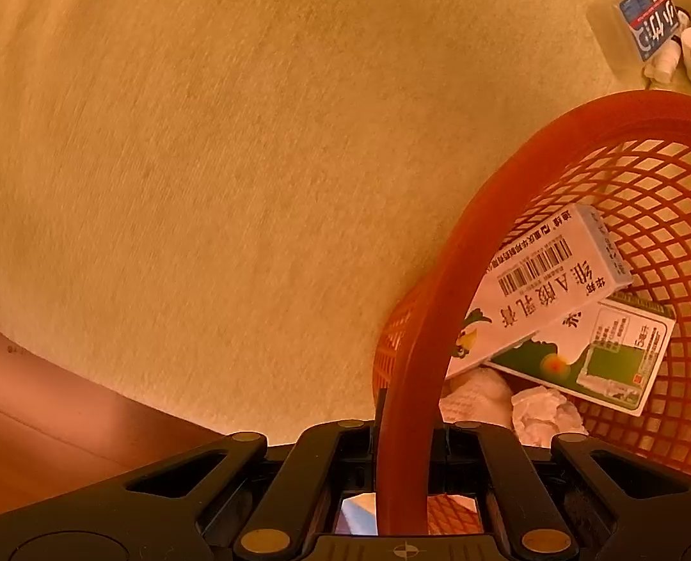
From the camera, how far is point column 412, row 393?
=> Close to 3.4 in.
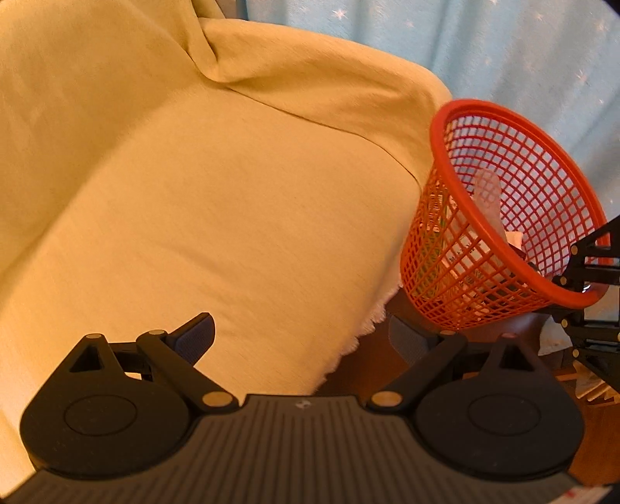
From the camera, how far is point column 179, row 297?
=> Close to 12.5 in.
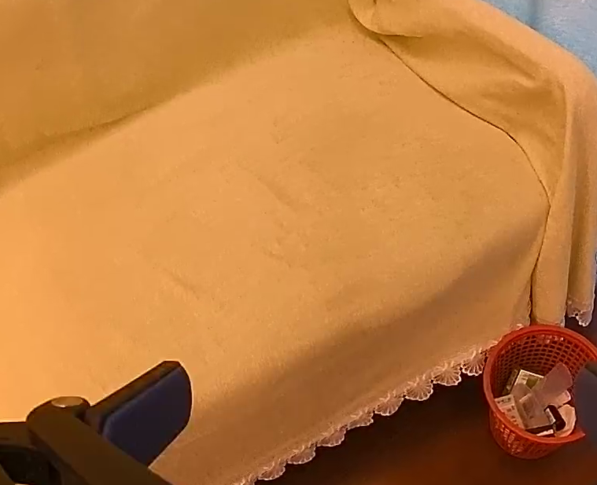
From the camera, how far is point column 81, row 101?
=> Close to 34.5 in.
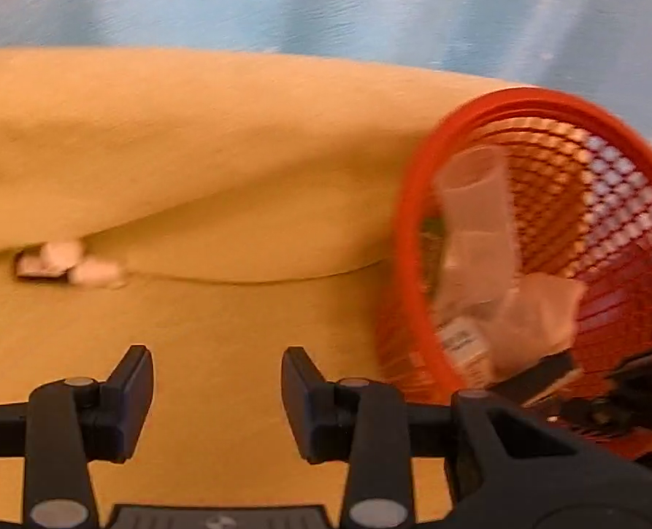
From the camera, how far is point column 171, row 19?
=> Close to 13.7 in.
